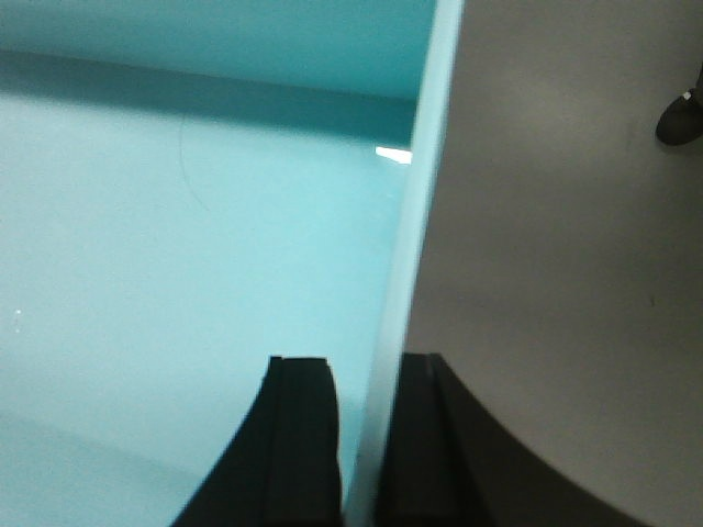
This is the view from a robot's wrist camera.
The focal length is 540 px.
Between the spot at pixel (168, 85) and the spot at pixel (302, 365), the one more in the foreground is the spot at pixel (302, 365).
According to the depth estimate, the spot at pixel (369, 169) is 0.222 m from the camera.
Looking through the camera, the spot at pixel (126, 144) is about 0.218 m away.
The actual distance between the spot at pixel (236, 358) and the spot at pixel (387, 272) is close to 0.070 m.
